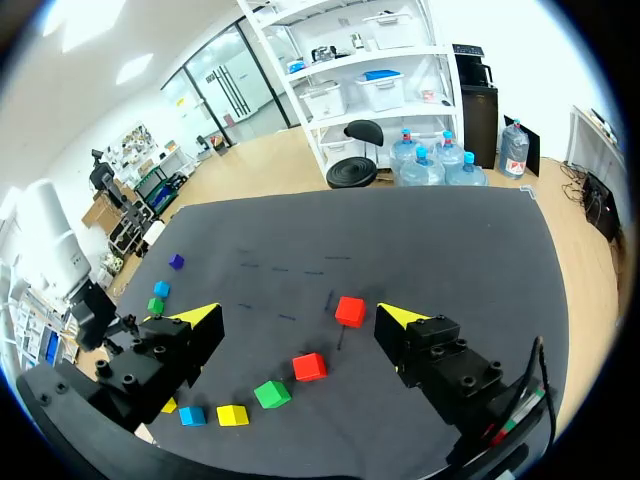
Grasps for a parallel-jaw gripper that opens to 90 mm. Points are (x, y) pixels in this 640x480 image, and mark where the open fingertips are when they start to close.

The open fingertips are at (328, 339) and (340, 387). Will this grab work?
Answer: No

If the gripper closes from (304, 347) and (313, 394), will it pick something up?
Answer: Yes

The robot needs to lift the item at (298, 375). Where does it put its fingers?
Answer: [[294, 373], [333, 362]]

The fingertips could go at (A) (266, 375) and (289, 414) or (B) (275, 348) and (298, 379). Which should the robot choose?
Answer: A

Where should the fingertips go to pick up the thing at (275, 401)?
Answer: [[267, 379], [287, 411]]

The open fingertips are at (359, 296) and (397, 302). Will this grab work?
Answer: No

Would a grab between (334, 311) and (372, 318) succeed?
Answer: Yes

